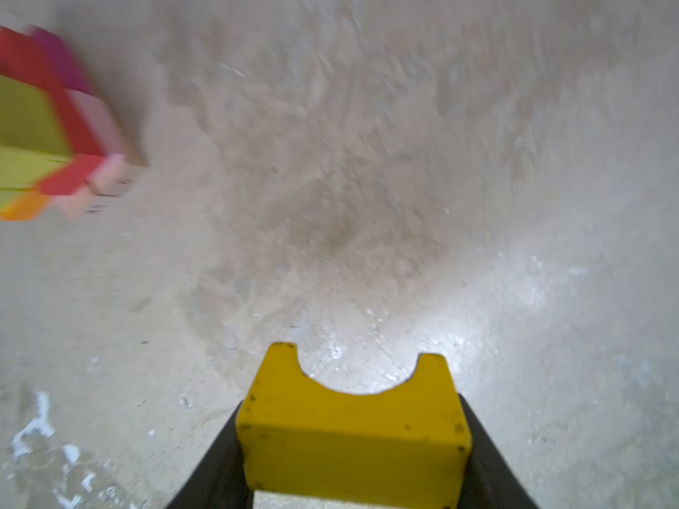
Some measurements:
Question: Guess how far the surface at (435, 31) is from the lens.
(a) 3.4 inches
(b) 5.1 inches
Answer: b

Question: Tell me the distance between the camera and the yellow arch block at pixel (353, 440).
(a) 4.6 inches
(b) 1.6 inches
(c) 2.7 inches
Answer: c

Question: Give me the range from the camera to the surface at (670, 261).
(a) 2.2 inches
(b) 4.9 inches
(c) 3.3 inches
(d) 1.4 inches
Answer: b

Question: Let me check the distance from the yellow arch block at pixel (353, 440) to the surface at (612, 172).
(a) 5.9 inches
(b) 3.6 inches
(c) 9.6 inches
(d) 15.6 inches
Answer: a

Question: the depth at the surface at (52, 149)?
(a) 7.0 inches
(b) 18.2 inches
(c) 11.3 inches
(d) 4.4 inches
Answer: d

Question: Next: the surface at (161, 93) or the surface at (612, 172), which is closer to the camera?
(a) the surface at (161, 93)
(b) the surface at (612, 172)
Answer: b

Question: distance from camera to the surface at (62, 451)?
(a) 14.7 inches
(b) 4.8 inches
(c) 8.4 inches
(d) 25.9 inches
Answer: c

